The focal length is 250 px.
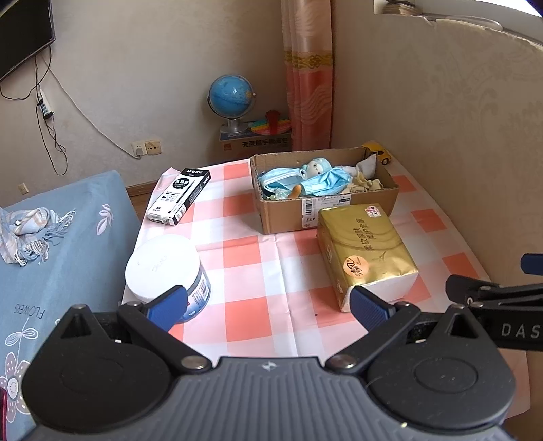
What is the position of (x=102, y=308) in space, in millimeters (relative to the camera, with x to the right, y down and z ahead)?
(-519, 249, 638)

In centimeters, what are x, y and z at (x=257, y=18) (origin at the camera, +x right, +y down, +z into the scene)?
(-5.2, -100.3, 89.5)

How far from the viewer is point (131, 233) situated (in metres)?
0.897

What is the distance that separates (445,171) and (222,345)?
47.9cm

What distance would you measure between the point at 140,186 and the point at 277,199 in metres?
1.323

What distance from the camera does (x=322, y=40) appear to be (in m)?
0.691

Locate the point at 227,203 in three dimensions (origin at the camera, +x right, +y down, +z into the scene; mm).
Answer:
(-76, -46, 467)

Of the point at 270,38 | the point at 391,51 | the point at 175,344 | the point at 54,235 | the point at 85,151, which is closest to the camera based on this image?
the point at 175,344

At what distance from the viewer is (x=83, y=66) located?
84.3 cm

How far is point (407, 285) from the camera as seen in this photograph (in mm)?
272

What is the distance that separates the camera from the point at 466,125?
305mm

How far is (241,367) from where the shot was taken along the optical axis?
0.191 ft

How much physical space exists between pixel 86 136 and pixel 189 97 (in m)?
0.666

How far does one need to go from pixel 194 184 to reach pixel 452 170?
19.74 inches

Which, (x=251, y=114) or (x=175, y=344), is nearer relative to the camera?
(x=175, y=344)

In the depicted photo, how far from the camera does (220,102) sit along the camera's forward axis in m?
1.001

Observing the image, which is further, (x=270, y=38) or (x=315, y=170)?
(x=270, y=38)

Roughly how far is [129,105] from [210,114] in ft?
1.491

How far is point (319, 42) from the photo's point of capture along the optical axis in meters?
0.691

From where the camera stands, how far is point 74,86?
0.895 m

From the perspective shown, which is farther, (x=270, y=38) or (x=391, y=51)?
(x=270, y=38)

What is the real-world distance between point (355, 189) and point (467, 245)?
0.234 metres

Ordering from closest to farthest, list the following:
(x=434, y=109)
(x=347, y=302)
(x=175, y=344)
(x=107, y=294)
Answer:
(x=175, y=344) < (x=347, y=302) < (x=434, y=109) < (x=107, y=294)
